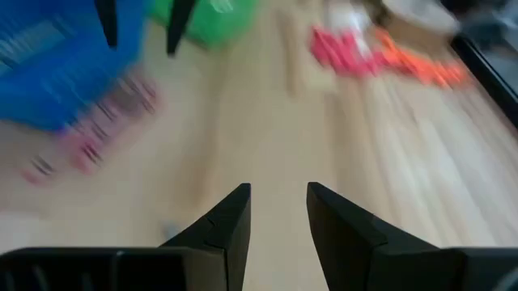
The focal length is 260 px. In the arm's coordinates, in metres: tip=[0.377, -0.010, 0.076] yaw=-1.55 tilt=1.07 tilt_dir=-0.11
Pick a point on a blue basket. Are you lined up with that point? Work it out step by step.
Blue basket: pixel (45, 45)
Spot straight below the gripper: (244, 256)
Gap right in the picture: about -0.202 m
Gap up in the picture: about 0.179 m
Picture right, in the arm's axes = (cos(yaw), sin(yaw)) = (cos(-1.55), sin(-1.55)) = (0.021, -1.000)
Picture up, in the arm's axes = (-sin(yaw), cos(yaw)) = (1.000, 0.021)
Move = gap right * picture right + gap up * picture up = -0.202 * (0.021, -1.000) + 0.179 * (1.000, 0.021) = (0.175, 0.206) m
Target = tip + move = (0.377, -0.010) + (0.175, 0.206) = (0.552, 0.196) m
Length of the move = sqrt(0.175^2 + 0.206^2) = 0.270 m
Lined up (within 0.02 m)? 0.270 >= 0.02, so no
